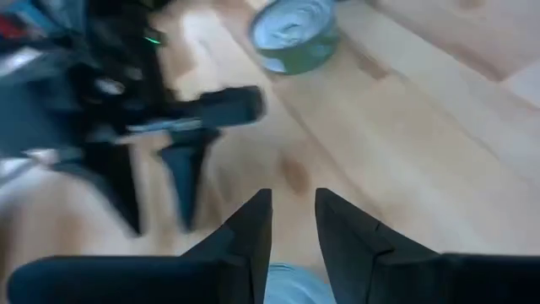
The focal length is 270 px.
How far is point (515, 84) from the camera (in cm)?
18.3
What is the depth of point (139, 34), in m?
0.161
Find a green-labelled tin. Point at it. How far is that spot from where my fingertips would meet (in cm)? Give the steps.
Where the fingertips would meet: pixel (297, 202), depth ≈ 11.0 cm
Green-labelled tin: pixel (293, 30), depth ≈ 24.3 cm
Ahead = object depth - fingertip depth = 24.3 - 11.0 = 13.3 cm
Right of the fingertips ≈ 0.9 cm
Down from the fingertips ≈ -12.9 cm
Total distance = √(ahead² + right² + down²) = √(13.3² + 0.9² + (-12.9)²) = 18.6 cm
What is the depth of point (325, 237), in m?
0.091
